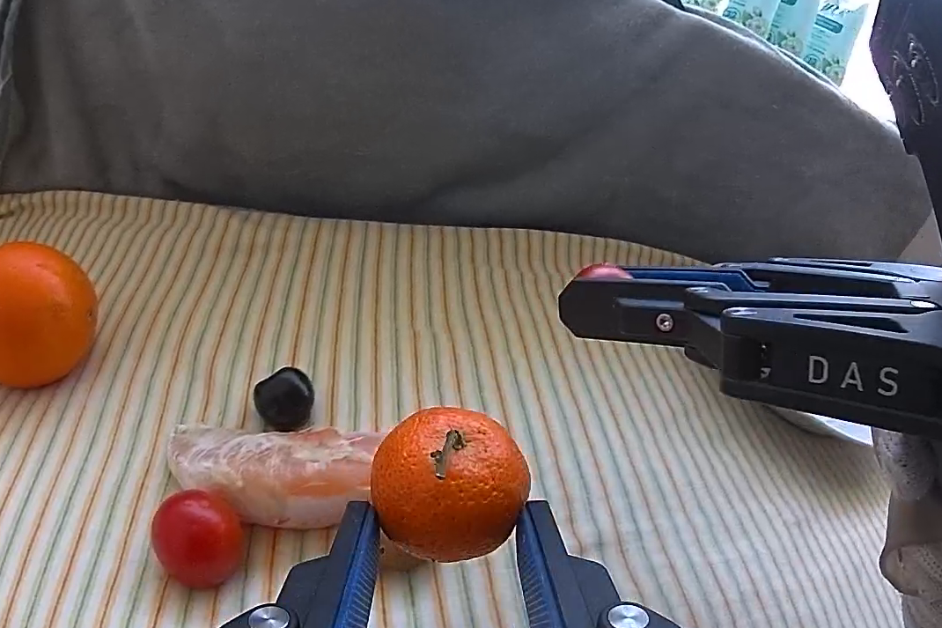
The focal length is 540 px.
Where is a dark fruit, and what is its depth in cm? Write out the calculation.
Location: (284, 398)
Edge pixels: (260, 416), (312, 385)
Size in the image = √((312 − 260)² + (416 − 385)²) = 61 px
Real size ≈ 2.4 cm
Distance from the camera = focal length × real size / size in the image = 540 × 2.4 / 61 = 21.2 cm
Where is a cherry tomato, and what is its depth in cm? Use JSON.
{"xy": [196, 533], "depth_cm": 14.4}
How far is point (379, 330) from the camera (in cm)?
26.2
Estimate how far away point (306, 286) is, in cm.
27.6
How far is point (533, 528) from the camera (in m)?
0.11
